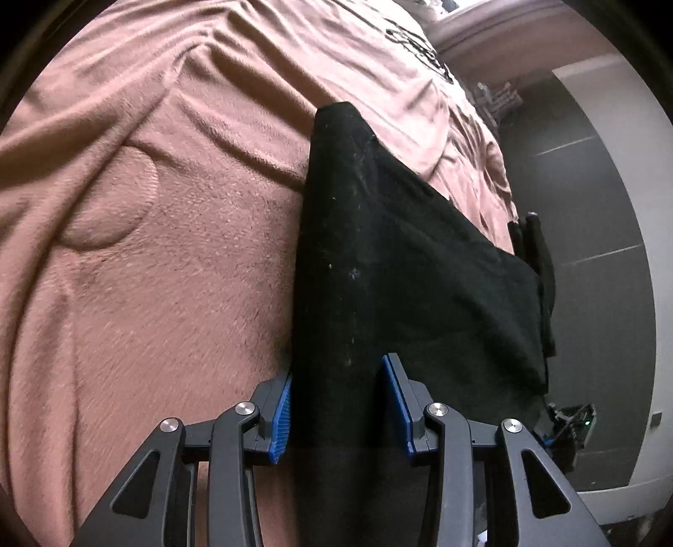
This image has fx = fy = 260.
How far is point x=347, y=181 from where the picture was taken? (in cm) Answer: Somewhere near 11.7 centimeters.
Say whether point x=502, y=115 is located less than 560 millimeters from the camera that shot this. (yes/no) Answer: No
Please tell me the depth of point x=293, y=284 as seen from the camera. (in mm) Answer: Close to 121 millimeters.
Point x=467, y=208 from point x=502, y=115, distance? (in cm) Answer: 158.7 centimeters
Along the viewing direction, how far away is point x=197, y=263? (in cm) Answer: Its depth is about 9.3 centimeters.
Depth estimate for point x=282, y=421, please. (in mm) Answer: It's roughly 79 millimeters from the lens.
